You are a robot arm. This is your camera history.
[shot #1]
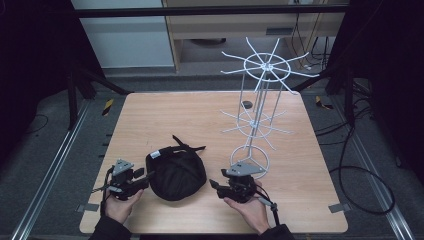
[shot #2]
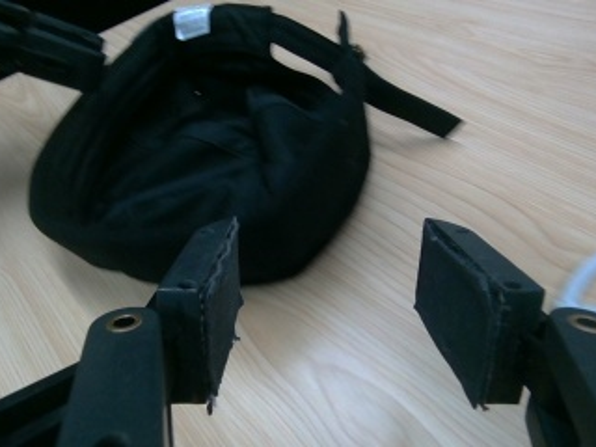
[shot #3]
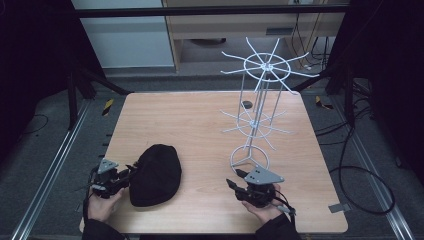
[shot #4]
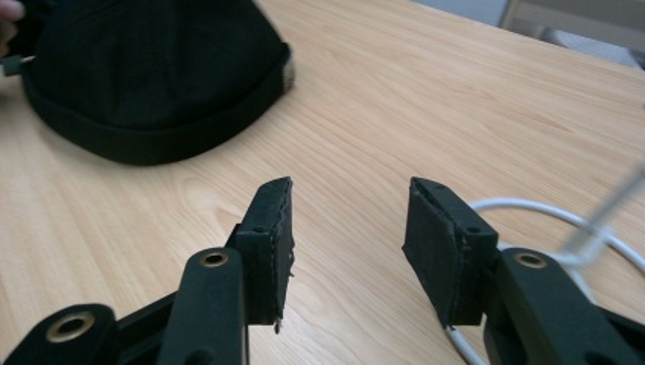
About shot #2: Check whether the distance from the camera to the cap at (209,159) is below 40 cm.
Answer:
yes
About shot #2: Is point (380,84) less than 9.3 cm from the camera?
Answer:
no
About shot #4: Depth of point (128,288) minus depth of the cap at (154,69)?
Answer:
-6.4 cm
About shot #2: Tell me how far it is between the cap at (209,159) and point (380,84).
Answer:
10.7 cm
